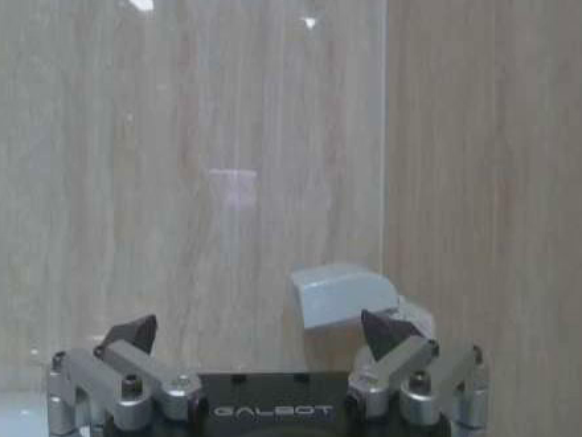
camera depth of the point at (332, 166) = 0.614 metres
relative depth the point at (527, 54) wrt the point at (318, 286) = -0.086 metres
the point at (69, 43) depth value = 0.569 metres
